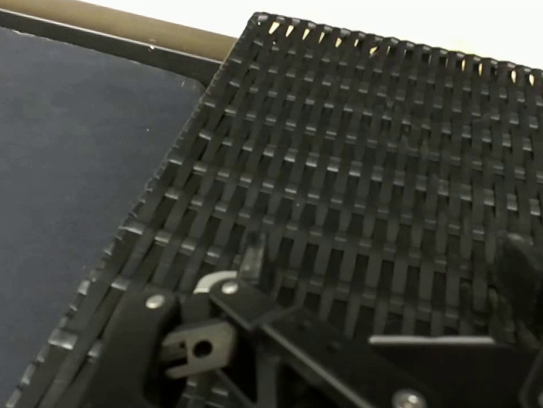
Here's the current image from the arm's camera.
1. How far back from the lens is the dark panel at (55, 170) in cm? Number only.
26.2
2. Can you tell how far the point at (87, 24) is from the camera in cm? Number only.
34.1
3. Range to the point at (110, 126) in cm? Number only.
28.7
